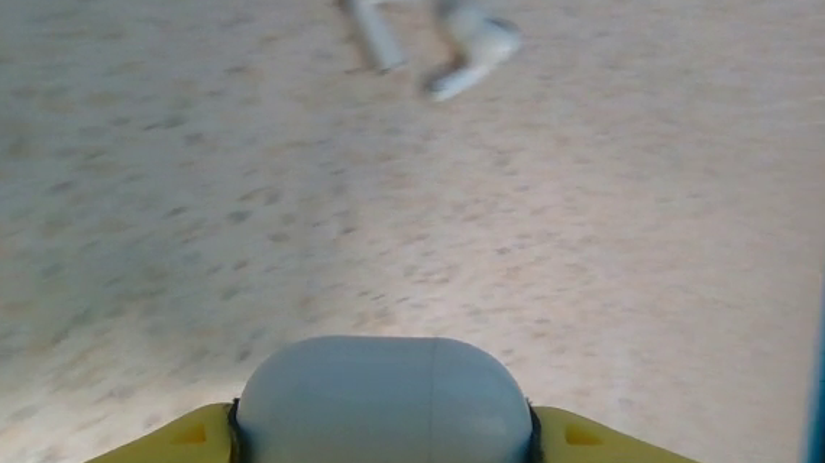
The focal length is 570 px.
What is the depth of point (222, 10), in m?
0.13
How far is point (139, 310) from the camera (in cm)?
12.5
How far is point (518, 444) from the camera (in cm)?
7.5
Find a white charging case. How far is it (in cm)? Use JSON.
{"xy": [387, 443], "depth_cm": 7.2}
